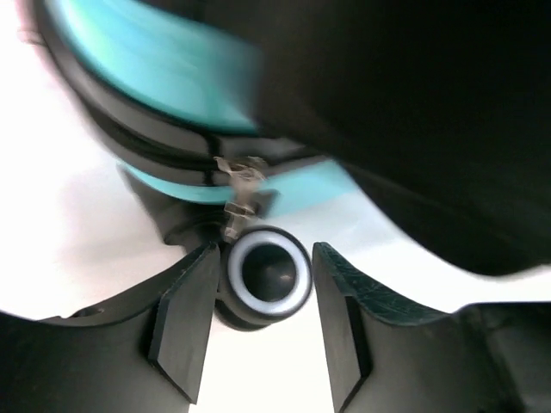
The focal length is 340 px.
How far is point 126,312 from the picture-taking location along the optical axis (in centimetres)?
7.3

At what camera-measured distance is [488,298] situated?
0.274m

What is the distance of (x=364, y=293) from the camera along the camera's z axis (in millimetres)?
87

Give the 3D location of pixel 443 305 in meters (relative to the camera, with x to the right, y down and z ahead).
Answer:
(0.129, 0.074, 0.260)

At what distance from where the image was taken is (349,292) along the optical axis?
0.289 feet

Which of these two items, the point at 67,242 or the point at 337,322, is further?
the point at 67,242

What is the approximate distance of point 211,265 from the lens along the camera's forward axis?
0.446ft

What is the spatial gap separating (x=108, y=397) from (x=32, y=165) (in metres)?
0.217

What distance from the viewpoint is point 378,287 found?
0.300 feet

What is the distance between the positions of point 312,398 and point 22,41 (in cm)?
33.1

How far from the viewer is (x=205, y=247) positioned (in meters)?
0.135

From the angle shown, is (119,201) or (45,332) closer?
(45,332)

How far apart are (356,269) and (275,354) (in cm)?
13.1

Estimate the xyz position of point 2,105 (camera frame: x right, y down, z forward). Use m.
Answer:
(-0.190, -0.073, 0.230)

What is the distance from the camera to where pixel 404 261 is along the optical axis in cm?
26.5

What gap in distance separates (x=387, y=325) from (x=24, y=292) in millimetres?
216

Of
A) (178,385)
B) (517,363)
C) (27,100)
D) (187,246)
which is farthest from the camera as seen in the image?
(27,100)
